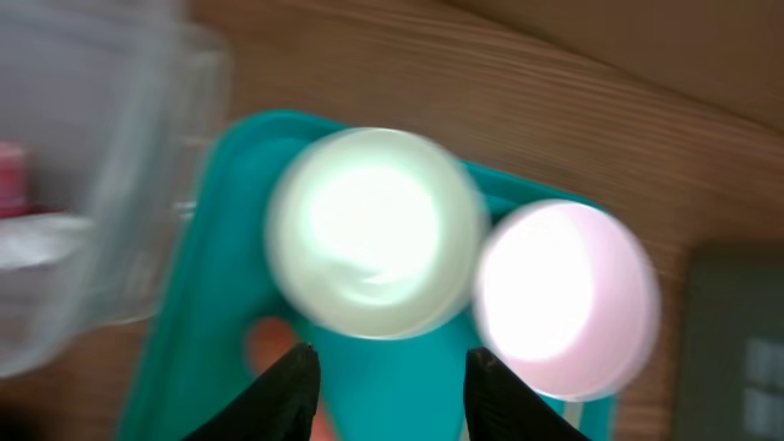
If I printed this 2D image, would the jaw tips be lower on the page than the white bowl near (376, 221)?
yes
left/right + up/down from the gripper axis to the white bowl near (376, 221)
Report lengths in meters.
0.009 to the left / 0.032 down
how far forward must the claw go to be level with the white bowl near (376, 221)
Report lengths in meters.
0.142
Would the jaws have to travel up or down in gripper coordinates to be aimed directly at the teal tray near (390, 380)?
down
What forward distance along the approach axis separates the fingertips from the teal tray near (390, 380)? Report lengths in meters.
0.118
